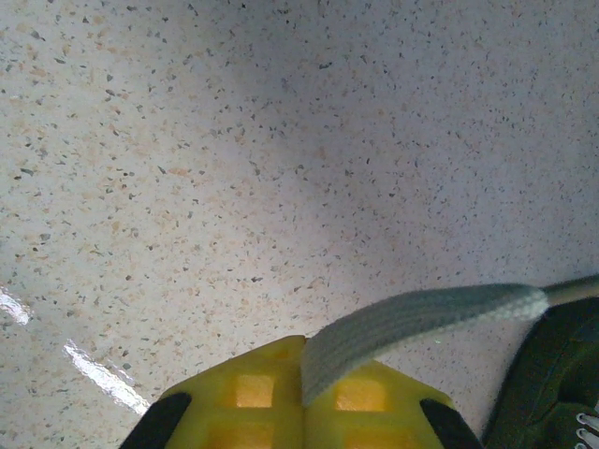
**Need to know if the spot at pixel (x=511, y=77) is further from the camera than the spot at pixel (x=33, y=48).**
Yes

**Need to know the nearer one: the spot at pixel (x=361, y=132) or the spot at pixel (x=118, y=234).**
spot at pixel (x=118, y=234)

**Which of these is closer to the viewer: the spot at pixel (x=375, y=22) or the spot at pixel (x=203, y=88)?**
spot at pixel (x=203, y=88)

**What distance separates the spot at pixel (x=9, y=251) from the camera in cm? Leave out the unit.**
14.9

